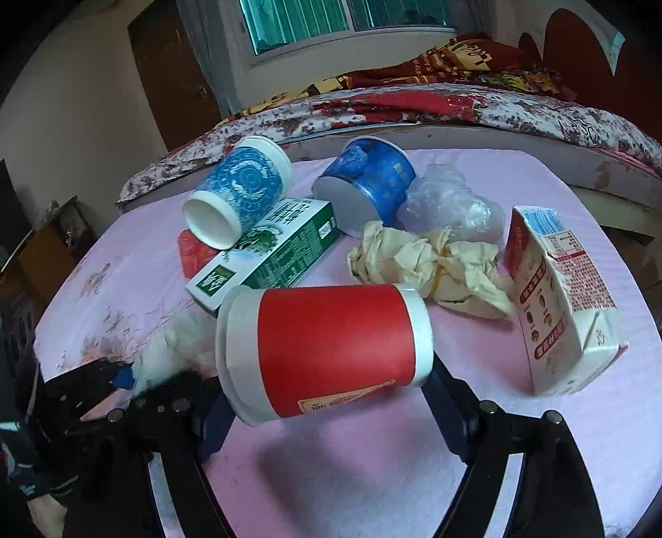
front-most of the spot at pixel (518, 183), the spot at pixel (339, 398):
The spot at pixel (339, 398).
closer one (the spot at pixel (186, 90), the spot at pixel (540, 233)):
The spot at pixel (540, 233).
the spot at pixel (367, 304) observed depth:
97 mm.
